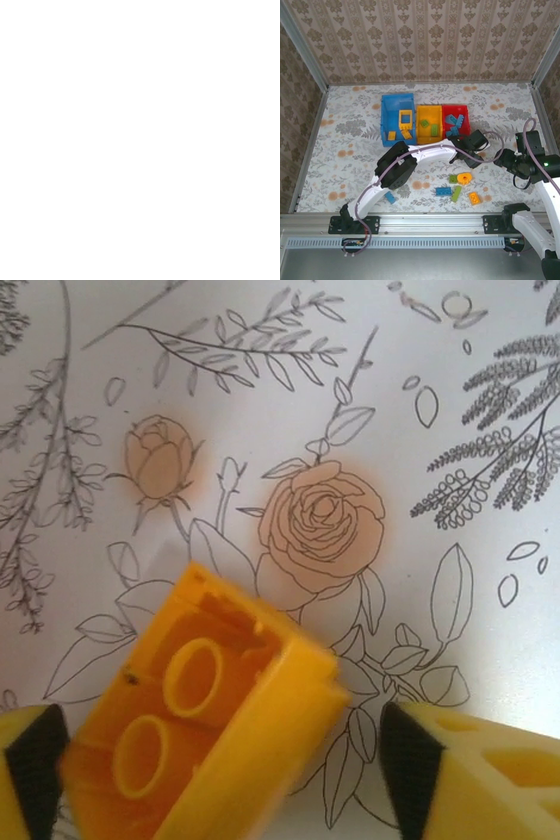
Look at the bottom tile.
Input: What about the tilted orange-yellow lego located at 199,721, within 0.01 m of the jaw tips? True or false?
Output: false
